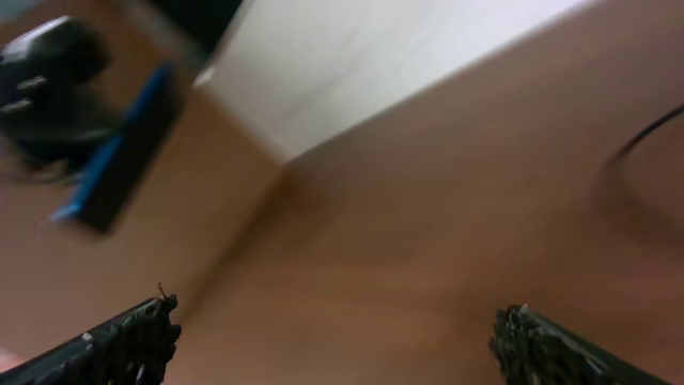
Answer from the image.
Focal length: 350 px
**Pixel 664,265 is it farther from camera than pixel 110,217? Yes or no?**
no

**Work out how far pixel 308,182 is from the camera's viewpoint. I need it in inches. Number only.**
33.6

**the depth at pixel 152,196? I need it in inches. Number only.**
35.9

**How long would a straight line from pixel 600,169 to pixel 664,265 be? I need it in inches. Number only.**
3.8

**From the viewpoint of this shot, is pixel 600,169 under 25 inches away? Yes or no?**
yes

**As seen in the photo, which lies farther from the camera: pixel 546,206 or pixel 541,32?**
pixel 541,32

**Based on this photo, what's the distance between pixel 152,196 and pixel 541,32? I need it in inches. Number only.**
36.2

